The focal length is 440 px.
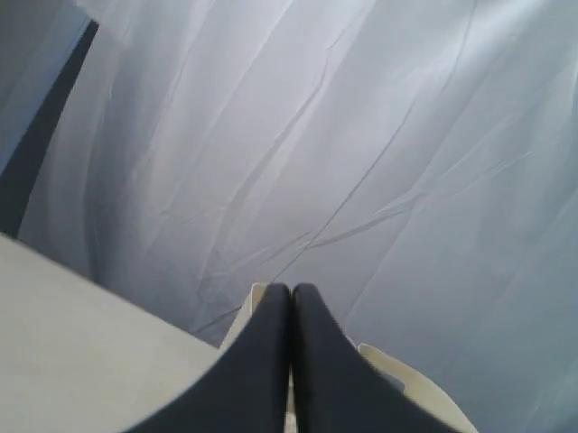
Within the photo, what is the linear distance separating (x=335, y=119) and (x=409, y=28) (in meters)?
0.204

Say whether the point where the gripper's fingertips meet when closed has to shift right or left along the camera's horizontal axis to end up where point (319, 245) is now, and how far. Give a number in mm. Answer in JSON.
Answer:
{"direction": "right", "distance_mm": 59}

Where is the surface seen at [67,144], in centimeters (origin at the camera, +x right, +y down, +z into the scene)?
(-43.1, -10.0, 87.5)

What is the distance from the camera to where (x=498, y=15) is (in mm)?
798

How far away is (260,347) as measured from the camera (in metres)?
0.083

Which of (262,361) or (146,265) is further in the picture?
(146,265)

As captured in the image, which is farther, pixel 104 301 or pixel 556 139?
pixel 556 139

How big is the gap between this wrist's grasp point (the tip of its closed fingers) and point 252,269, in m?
0.753

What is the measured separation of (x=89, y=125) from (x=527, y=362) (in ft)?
3.253

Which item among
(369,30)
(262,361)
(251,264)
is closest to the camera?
(262,361)

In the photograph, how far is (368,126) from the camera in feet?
2.689

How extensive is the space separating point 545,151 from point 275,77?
1.714ft

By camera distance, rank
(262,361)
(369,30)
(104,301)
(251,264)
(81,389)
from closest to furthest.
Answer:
(262,361)
(81,389)
(104,301)
(369,30)
(251,264)

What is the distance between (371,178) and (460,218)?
0.192 metres

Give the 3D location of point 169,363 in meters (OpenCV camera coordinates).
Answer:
(-0.160, 0.228, 0.606)

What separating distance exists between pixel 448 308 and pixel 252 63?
23.85 inches

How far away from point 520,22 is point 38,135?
0.929 meters

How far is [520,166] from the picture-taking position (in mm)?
845

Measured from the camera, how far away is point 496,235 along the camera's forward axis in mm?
867

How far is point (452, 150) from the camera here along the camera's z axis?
83.6cm

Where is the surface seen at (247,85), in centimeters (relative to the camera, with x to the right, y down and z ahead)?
(-7.2, -20.0, 80.1)

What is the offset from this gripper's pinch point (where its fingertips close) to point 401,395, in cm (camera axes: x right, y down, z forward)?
(1.6, -0.1, -5.0)

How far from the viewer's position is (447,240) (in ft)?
2.841

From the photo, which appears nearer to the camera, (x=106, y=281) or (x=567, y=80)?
(x=567, y=80)

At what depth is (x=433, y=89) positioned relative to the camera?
0.815m

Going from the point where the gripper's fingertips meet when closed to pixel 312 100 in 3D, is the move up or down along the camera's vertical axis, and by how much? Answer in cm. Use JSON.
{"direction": "up", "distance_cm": 20.5}

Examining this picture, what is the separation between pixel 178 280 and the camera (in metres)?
0.867
